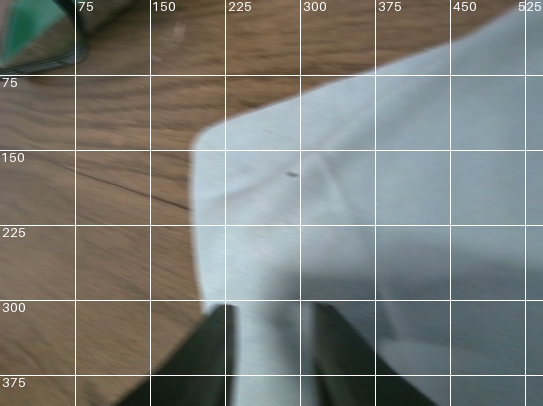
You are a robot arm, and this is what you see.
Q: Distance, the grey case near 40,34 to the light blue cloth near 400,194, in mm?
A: 229 mm
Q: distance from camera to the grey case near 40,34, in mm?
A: 202 mm
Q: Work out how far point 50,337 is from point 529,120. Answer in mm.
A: 213 mm
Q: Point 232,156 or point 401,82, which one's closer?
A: point 401,82
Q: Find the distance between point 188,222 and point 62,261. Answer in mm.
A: 90 mm
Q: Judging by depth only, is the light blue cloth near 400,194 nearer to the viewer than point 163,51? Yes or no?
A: yes
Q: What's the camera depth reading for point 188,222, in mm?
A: 136 mm
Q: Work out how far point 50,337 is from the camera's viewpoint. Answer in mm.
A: 167 mm
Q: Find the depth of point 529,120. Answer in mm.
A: 84 mm
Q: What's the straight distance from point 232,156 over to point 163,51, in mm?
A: 81 mm
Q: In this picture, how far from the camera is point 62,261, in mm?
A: 176 mm
